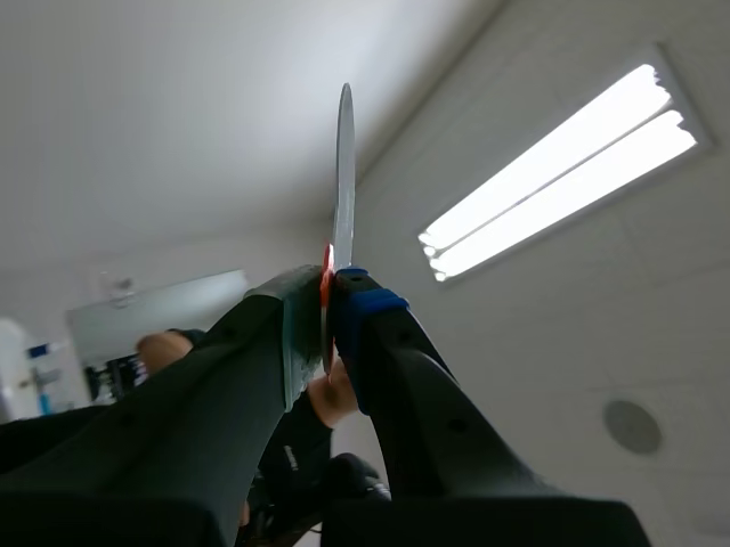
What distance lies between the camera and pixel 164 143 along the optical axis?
1529 mm

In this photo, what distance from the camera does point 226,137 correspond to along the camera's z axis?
5.294 feet

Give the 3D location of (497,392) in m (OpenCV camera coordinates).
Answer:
(0.526, 0.510, 1.865)

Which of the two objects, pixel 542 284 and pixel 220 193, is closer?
pixel 542 284

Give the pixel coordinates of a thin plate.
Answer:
(343, 171)

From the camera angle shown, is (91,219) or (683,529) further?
(91,219)

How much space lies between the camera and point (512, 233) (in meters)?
1.59

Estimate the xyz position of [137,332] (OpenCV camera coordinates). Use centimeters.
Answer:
(-120.8, 31.5, 227.7)

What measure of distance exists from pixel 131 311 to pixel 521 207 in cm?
195.4

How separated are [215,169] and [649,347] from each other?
1641mm

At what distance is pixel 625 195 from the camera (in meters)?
1.22

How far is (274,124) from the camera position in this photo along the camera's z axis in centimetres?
163.0

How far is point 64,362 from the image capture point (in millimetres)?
2144

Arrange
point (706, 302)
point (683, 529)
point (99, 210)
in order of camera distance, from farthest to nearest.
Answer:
point (99, 210)
point (683, 529)
point (706, 302)

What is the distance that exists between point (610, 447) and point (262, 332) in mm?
1691

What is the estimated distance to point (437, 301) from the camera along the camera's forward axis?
2.07 meters

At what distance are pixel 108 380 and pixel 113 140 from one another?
130.8 centimetres

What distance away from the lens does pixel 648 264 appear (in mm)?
1207
